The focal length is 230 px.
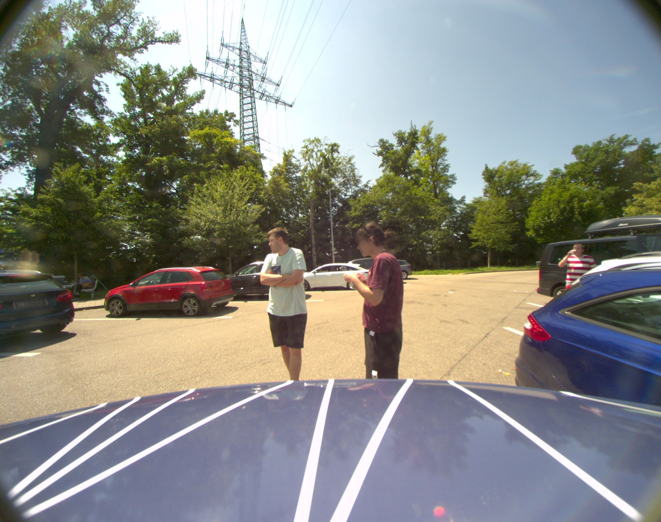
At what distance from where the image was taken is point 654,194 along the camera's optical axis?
559 inches

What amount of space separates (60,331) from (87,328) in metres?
1.64

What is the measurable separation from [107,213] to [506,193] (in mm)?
48452

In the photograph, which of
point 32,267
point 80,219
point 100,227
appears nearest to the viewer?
point 80,219

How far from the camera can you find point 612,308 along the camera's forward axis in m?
1.44

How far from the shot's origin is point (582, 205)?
23.3m

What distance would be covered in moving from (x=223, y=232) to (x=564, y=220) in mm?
32587

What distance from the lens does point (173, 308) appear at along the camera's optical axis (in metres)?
6.80

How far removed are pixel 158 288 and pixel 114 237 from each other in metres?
9.90

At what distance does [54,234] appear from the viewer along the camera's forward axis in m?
11.4

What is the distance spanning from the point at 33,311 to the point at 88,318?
347 cm

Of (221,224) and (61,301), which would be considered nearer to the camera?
(61,301)

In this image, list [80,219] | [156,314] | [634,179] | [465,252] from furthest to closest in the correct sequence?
[634,179] > [465,252] > [80,219] > [156,314]

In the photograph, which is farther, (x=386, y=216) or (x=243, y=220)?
(x=386, y=216)

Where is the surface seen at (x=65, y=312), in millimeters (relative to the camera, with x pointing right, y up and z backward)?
(-6103, -1120, -5314)

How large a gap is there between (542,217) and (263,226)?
29.7 m

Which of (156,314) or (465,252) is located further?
(465,252)

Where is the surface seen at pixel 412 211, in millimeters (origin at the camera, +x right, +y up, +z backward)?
(10286, 6635, -29508)

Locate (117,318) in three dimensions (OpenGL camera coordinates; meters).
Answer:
(-6.49, -1.67, -7.02)

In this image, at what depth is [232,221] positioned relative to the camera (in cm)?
1567

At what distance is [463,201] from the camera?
127 ft

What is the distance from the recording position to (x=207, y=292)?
277 inches

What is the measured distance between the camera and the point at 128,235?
1971 centimetres
